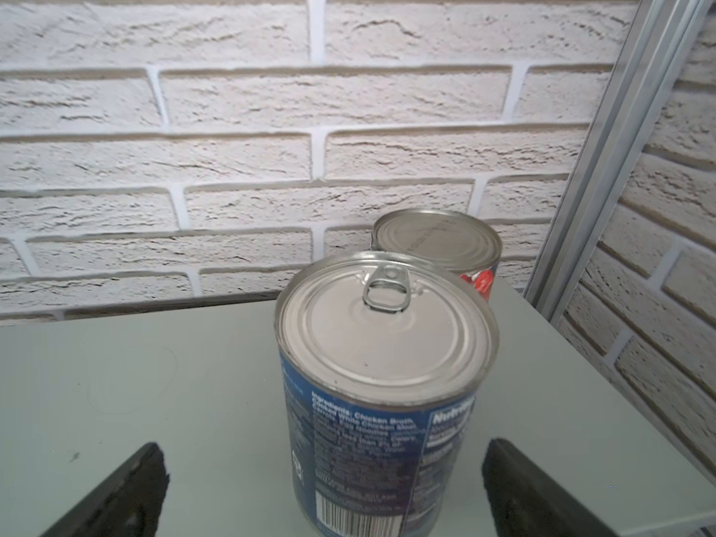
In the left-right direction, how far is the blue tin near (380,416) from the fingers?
Right 0.019 metres.
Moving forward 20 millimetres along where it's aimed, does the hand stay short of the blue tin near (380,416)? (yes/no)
No.
